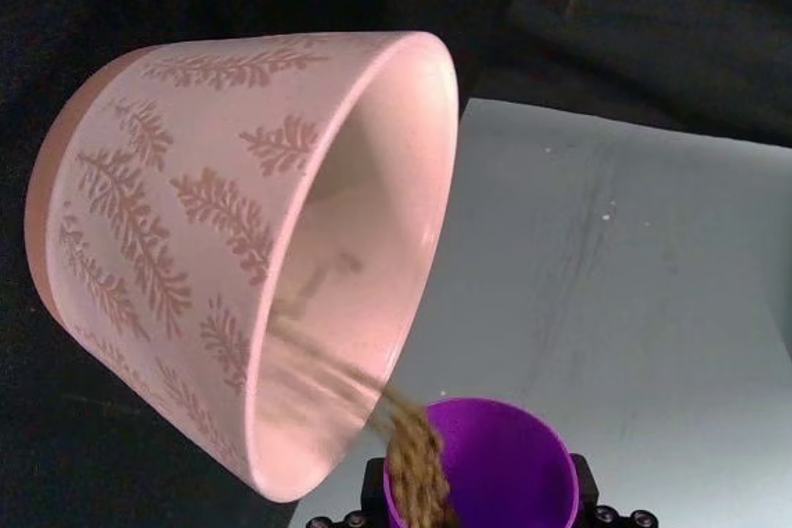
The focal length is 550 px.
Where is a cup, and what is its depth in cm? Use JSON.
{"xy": [237, 198], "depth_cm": 10.4}
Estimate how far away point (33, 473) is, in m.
0.156
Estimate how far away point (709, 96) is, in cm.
76.7
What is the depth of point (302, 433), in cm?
17.3
